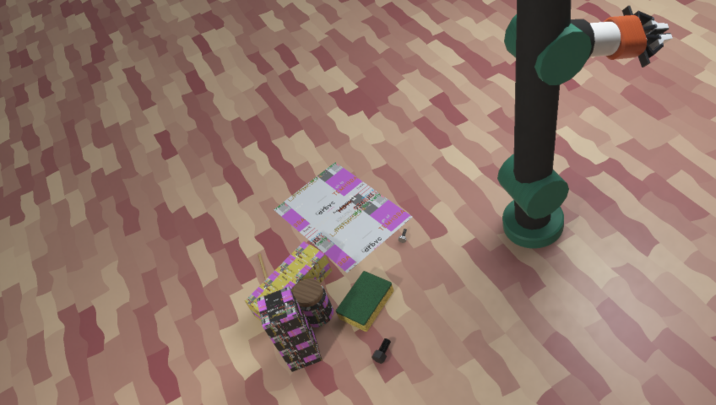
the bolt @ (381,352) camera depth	1.26 meters
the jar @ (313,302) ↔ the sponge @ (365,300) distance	0.12 meters
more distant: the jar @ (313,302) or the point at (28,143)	The point at (28,143)
